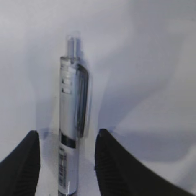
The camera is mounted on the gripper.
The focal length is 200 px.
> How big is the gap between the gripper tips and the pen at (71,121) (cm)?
About 1 cm.
